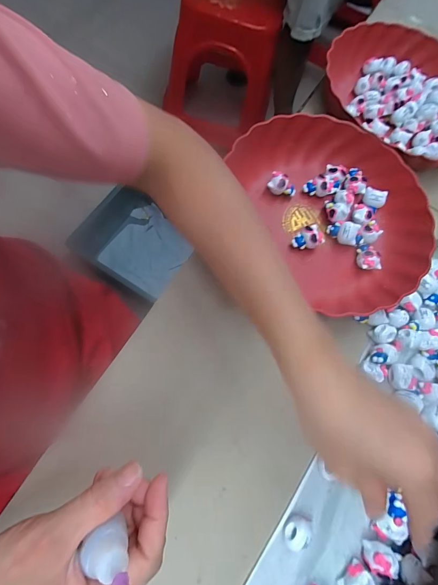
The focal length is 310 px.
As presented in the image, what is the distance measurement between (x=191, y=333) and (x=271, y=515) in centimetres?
18.0

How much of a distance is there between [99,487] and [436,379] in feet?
1.070

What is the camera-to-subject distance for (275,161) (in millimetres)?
391

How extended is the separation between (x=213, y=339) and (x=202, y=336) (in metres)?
0.012

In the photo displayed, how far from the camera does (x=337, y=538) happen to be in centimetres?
27.4

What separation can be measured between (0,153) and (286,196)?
29.8cm

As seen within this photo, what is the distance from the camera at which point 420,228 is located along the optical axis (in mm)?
360

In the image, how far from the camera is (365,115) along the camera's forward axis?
438 millimetres

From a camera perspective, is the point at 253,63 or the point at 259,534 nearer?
the point at 259,534

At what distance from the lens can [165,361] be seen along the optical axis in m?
0.316

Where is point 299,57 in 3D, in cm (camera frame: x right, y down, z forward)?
(27.6, -80.2, 106.2)

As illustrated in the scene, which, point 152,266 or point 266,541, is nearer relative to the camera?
point 266,541

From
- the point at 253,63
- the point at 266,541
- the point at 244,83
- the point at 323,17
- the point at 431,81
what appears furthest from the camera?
the point at 244,83

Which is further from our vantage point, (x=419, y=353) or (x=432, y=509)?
(x=419, y=353)

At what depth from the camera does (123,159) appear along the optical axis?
0.718 feet

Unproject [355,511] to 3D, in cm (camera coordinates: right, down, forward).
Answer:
(12.3, 19.7, 28.0)

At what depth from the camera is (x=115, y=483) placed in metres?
0.181

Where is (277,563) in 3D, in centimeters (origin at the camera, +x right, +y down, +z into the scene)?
(5.0, 23.4, 26.8)

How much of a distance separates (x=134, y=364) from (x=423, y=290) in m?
0.320

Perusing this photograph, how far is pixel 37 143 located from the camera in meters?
0.184

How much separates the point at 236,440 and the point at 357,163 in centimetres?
36.2

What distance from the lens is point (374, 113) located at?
0.438 m

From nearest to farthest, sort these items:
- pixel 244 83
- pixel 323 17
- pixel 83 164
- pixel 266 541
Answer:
pixel 83 164 < pixel 266 541 < pixel 323 17 < pixel 244 83
